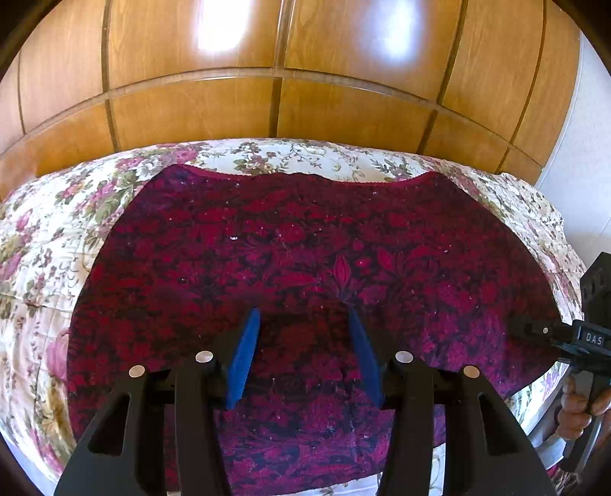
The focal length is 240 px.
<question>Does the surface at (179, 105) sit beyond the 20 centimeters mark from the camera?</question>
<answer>yep</answer>
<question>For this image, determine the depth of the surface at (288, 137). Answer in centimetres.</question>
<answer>~47.4 centimeters</answer>
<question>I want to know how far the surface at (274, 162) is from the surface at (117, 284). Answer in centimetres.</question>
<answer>~28.1 centimeters</answer>
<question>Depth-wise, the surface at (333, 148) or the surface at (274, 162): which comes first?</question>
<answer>the surface at (274, 162)</answer>
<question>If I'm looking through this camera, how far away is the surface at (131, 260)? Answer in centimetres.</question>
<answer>~12.4 centimeters</answer>
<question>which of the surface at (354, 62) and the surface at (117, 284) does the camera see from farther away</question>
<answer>the surface at (354, 62)</answer>
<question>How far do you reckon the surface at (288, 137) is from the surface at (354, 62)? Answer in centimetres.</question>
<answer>~22.5 centimeters</answer>
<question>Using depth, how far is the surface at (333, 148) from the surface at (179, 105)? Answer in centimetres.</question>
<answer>~33.7 centimeters</answer>
